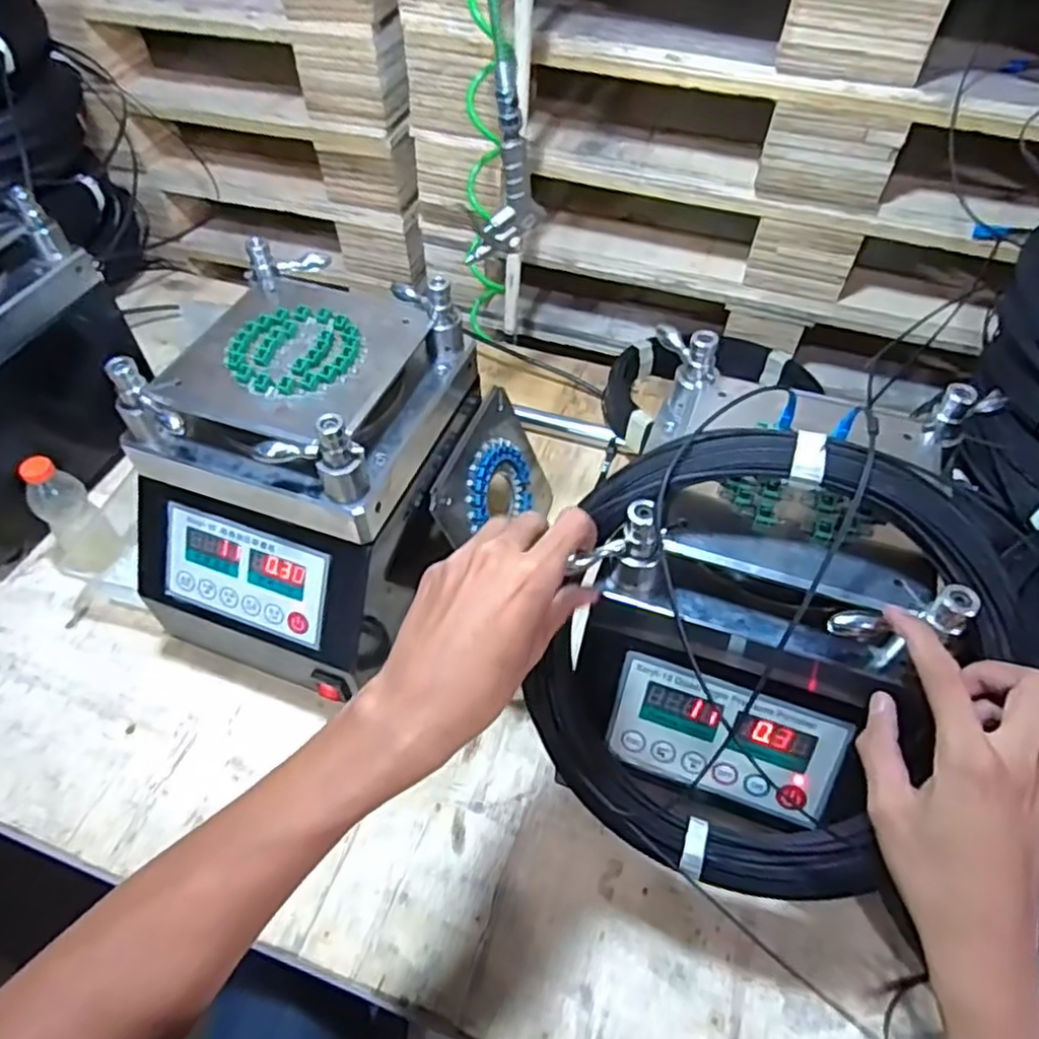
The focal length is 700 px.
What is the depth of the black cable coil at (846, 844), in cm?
44.4
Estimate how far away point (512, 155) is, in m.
0.68
